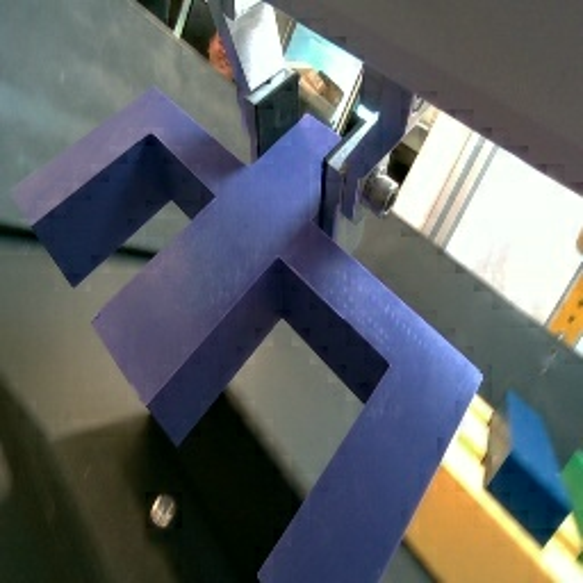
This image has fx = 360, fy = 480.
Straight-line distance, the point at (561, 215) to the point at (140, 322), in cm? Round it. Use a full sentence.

Between the point at (561, 215) and the point at (140, 322), the distance is 61 centimeters.

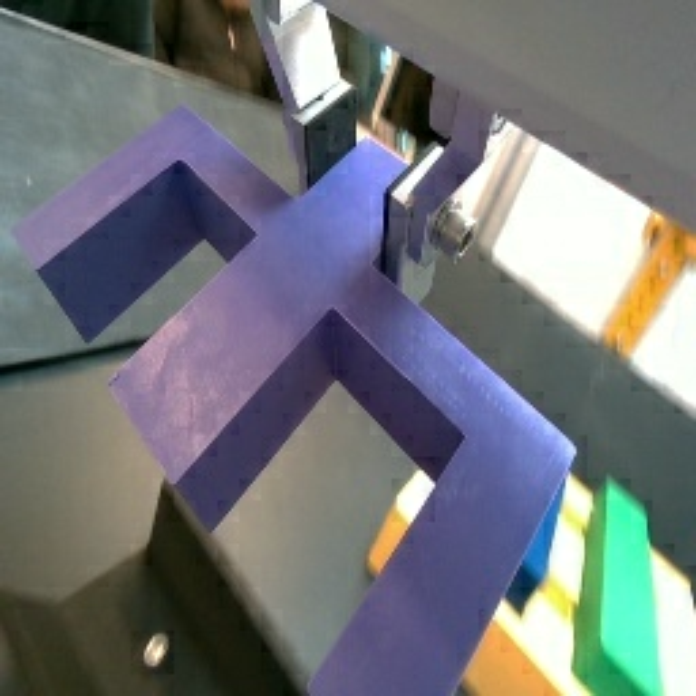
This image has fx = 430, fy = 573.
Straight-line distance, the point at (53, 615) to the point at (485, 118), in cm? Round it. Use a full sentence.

Between the point at (53, 615) and the point at (485, 118), the distance is 25 centimeters.

